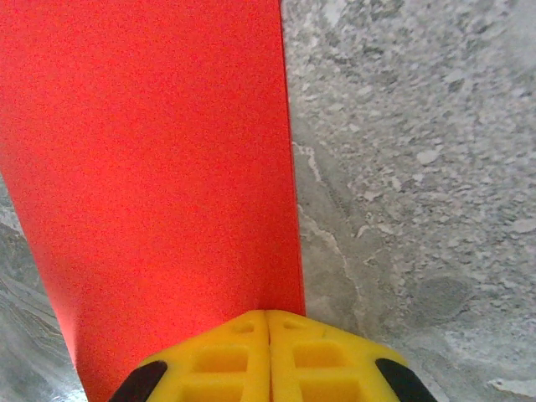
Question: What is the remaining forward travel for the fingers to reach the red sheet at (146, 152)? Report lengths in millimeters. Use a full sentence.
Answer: Depth-wise, along the approach, the red sheet at (146, 152) lies in front of the fingers by 16 millimeters.

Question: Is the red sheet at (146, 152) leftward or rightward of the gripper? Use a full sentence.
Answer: With the gripper as reference, the red sheet at (146, 152) sits to the left.

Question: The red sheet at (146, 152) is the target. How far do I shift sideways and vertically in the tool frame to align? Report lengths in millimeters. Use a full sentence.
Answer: The sideways and vertical offset from the gripper's axis to the red sheet at (146, 152) is 34 millimeters to the left and 46 millimeters up.

